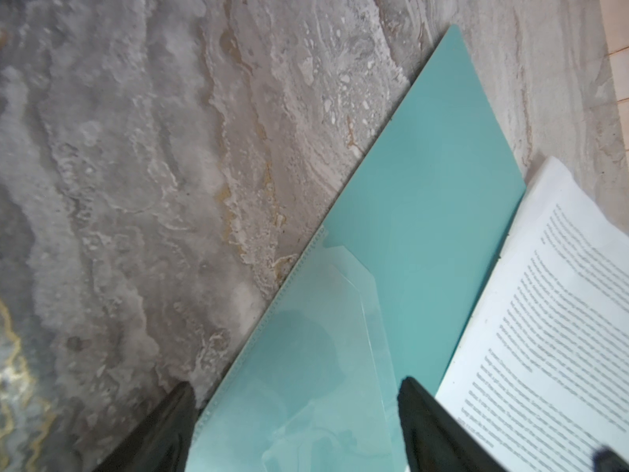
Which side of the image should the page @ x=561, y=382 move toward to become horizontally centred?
left
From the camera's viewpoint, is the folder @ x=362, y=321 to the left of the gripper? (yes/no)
no
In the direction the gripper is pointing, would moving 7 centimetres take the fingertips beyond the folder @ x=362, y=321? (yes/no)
yes
